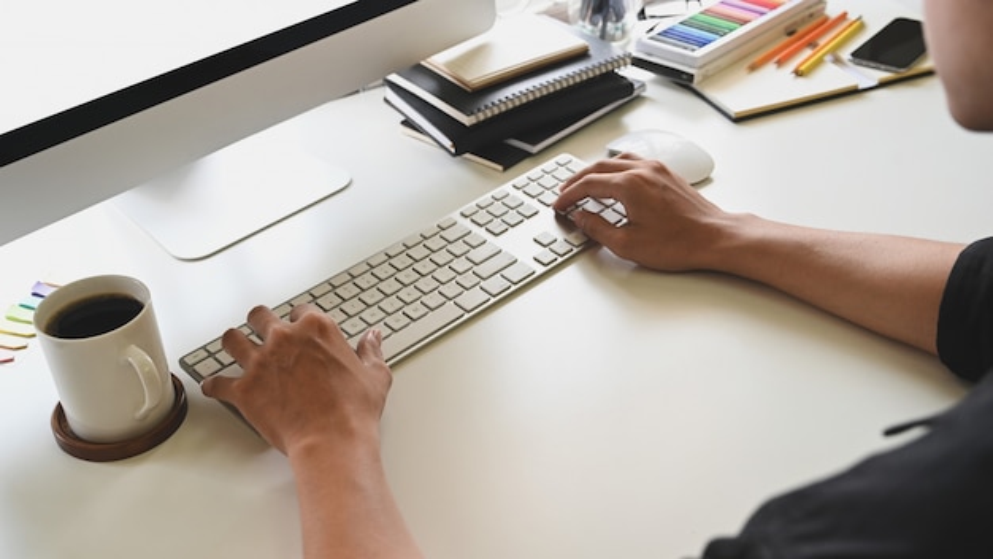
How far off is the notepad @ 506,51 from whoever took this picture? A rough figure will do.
1.3 m

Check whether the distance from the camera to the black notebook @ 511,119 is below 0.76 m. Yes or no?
no

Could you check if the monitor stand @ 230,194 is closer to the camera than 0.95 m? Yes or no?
no

